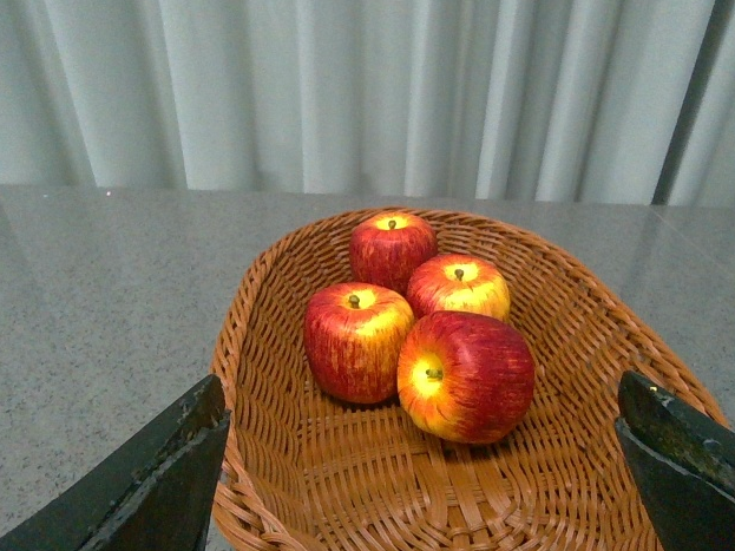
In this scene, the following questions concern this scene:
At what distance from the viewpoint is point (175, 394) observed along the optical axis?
0.310 m

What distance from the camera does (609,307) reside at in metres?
0.286

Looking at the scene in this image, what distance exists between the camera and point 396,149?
2.134 feet

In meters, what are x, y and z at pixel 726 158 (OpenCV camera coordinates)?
(0.481, -0.157, 0.624)

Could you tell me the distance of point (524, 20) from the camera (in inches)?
21.45

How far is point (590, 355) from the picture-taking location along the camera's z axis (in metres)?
0.287

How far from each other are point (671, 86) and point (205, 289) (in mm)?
591

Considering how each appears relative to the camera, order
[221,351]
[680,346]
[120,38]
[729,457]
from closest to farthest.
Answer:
1. [729,457]
2. [221,351]
3. [680,346]
4. [120,38]

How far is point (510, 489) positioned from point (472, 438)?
0.038 m

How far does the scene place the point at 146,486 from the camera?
0.069 m

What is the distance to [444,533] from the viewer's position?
219 millimetres

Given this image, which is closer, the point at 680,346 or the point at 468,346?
the point at 468,346

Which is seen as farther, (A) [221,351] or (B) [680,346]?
(B) [680,346]

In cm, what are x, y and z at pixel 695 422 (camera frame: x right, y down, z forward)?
(5.7, 2.5, 8.0)

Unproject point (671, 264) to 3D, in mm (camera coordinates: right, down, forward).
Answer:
(315, -11, 481)

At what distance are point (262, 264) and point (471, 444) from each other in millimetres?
182

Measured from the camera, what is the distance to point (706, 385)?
322 mm

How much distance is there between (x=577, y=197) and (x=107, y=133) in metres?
0.658

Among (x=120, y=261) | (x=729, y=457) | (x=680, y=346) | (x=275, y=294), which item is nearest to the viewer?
(x=729, y=457)

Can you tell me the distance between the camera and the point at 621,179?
0.642m

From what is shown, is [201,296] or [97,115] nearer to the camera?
[201,296]

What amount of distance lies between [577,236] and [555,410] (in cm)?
31.6

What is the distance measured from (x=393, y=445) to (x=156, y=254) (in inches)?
13.54
